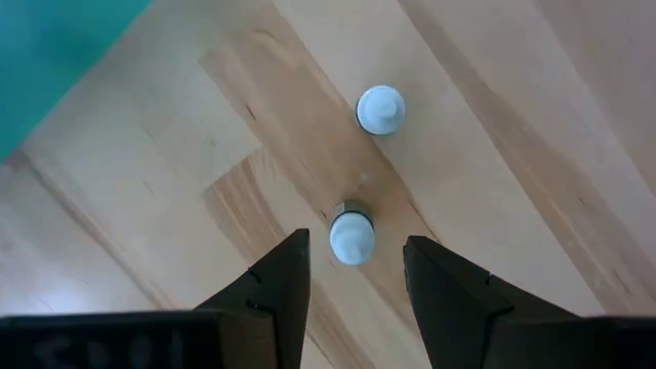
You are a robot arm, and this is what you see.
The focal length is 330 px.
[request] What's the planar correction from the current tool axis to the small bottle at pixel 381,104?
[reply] 0.8 cm right and 4.3 cm up
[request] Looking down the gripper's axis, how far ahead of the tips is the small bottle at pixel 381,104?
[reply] about 2.3 cm
